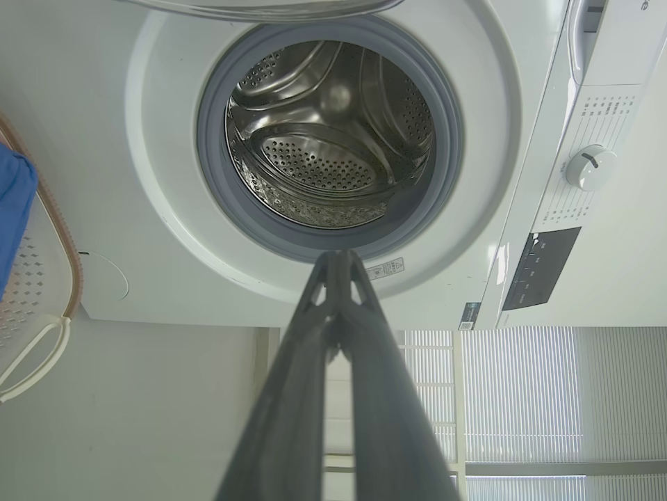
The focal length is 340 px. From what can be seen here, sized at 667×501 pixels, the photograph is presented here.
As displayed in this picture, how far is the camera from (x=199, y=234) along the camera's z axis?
20.78 inches

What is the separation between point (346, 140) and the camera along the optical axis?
459mm

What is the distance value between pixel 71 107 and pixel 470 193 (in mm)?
519

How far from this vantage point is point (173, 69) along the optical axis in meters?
0.396

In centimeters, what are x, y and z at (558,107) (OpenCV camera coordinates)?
(26.0, -16.5, 37.6)

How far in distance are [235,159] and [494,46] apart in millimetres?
353

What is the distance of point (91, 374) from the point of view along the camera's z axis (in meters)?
0.693

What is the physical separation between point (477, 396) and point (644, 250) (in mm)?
1422

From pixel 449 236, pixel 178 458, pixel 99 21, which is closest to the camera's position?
pixel 99 21

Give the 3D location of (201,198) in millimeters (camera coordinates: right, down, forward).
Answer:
(-191, -75, 493)

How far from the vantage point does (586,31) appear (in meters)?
0.330

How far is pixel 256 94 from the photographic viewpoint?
1.416ft

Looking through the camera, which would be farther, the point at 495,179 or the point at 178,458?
the point at 178,458

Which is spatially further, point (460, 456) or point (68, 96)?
point (460, 456)

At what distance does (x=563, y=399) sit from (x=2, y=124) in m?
2.147

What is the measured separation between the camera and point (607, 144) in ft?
1.324

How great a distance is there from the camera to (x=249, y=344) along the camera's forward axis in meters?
1.683

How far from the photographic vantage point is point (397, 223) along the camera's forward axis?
50.3 cm

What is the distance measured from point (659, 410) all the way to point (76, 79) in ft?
7.913

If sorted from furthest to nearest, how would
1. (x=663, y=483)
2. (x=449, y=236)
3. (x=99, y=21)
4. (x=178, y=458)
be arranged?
(x=663, y=483), (x=178, y=458), (x=449, y=236), (x=99, y=21)

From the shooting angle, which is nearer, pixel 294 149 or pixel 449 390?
pixel 294 149

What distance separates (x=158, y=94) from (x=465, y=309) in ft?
1.773

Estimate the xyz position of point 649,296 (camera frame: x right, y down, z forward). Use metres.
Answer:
(0.554, 0.081, 0.569)
